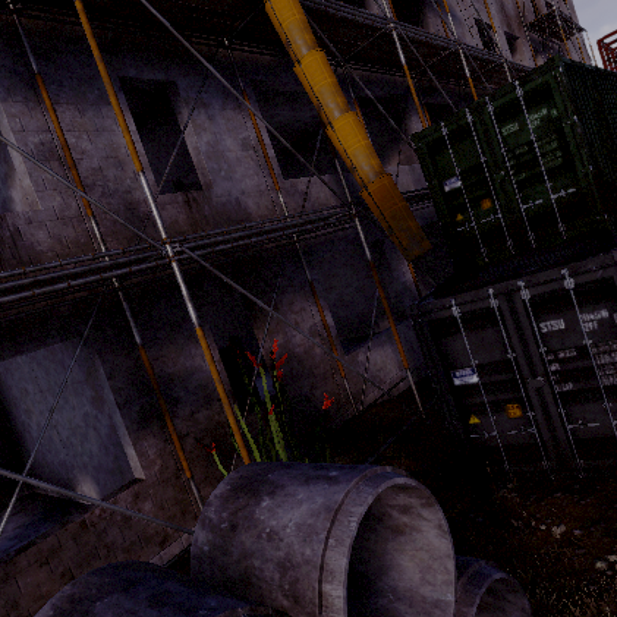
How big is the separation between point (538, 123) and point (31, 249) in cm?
755

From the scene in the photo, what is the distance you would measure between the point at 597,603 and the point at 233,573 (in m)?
3.23

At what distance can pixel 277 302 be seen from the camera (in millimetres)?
9078

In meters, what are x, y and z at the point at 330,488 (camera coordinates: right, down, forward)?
(0.12, 1.04, 2.69)

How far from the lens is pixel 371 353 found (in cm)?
1092

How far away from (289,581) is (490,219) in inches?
285

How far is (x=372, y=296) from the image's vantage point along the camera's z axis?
59.6ft

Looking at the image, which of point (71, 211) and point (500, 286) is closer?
point (500, 286)

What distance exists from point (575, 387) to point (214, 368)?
13.9 ft

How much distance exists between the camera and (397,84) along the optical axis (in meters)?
14.8

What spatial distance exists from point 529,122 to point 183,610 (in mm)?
7898

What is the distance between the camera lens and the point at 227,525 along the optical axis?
2940 mm

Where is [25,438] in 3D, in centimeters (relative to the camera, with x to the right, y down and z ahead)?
(-703, 324, 1109)

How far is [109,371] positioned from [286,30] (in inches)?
211

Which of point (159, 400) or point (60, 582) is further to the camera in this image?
point (159, 400)

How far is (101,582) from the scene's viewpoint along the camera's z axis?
244 cm

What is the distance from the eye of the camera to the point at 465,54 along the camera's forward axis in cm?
1534

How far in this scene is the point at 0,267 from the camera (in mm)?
5665

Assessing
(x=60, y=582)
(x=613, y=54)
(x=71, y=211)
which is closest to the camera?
(x=60, y=582)

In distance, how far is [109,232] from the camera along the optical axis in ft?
22.4

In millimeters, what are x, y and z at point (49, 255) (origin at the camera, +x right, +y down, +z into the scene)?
(-3519, -710, 6127)

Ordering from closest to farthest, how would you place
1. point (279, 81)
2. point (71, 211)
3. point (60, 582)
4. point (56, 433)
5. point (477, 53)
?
point (60, 582) → point (71, 211) → point (56, 433) → point (279, 81) → point (477, 53)

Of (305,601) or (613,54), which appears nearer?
(305,601)
